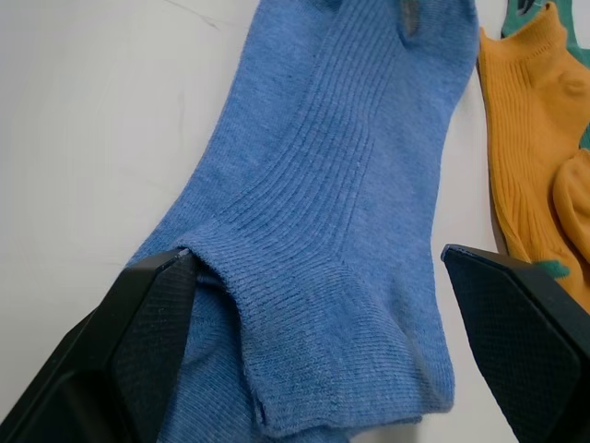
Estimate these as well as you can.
what is distance of pixel <87, 207> to the camera
Measure in millimeters. No need to be exact. Return JSON.
=> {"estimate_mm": 98}
nearer the camera? pixel <523, 347> or pixel <53, 250>
Return JSON.
=> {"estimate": "pixel <523, 347>"}
Less than 53 mm between the lens and pixel <497, 349>? Return JSON.
=> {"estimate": false}
What is the distance between pixel <89, 173> and pixel <497, 349>, measured point to point? Measure in millimeters. No need to be exact. Return JSON.
=> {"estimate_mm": 113}
Give me the direct distance from pixel <87, 207> to pixel <66, 24>. Measure in millimeters. No need to be exact. Return JSON.
=> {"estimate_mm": 62}
